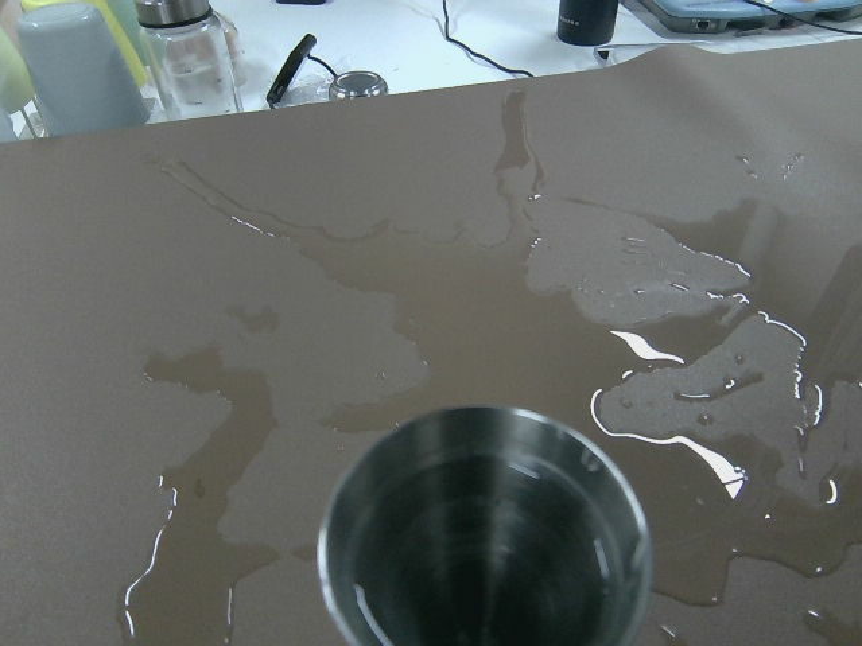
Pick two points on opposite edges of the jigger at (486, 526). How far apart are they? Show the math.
Physical span ≈ 4.8 cm
Edge pixels: (321, 526), (647, 526)
Span in pixels = 647 - 321 = 326 px
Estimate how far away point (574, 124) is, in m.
0.416
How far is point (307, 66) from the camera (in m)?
0.735
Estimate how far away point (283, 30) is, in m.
0.846
